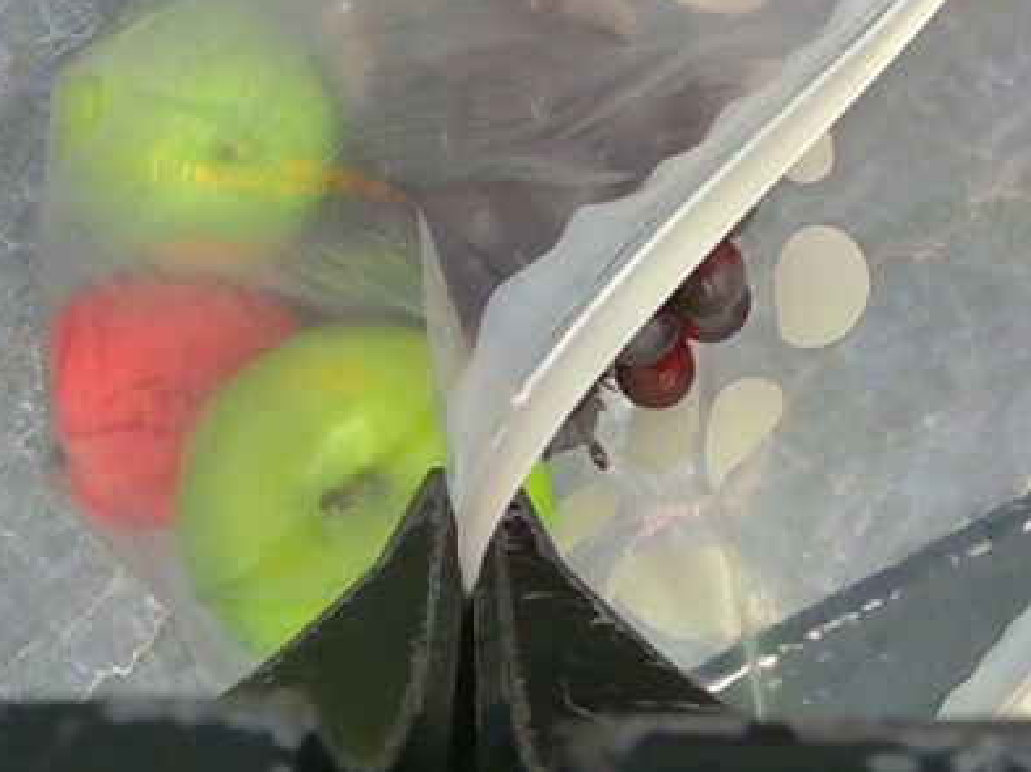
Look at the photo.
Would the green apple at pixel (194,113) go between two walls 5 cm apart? Nope.
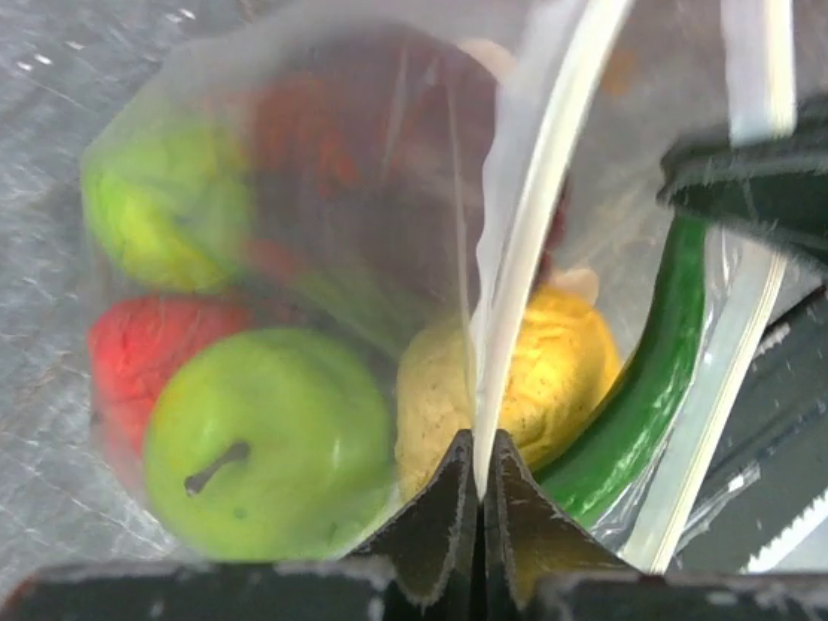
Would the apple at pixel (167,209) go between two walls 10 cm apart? Yep.
